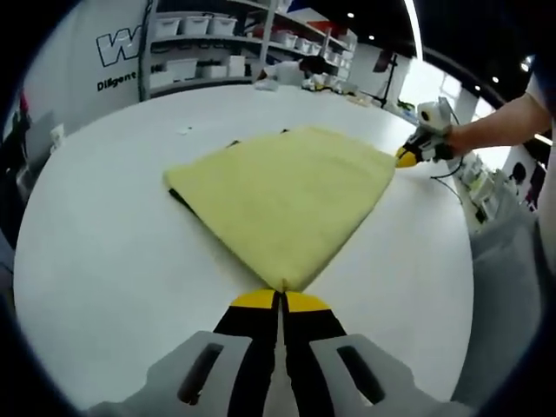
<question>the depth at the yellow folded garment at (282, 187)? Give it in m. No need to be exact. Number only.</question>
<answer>0.21</answer>
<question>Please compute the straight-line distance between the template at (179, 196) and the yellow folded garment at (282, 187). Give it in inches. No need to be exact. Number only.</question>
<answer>5</answer>
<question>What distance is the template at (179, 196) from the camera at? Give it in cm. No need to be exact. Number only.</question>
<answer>18</answer>
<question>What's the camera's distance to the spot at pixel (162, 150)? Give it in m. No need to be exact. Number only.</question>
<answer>0.25</answer>
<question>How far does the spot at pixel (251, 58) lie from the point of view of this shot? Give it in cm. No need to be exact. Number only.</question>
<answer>224</answer>
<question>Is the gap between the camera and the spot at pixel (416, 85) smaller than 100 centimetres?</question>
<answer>No</answer>
